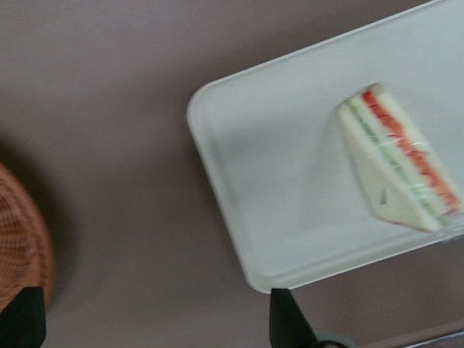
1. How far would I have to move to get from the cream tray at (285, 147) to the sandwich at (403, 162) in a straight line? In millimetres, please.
113
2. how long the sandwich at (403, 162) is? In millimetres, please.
147
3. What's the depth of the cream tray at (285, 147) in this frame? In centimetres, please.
40.8
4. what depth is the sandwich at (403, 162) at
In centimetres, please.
34.6
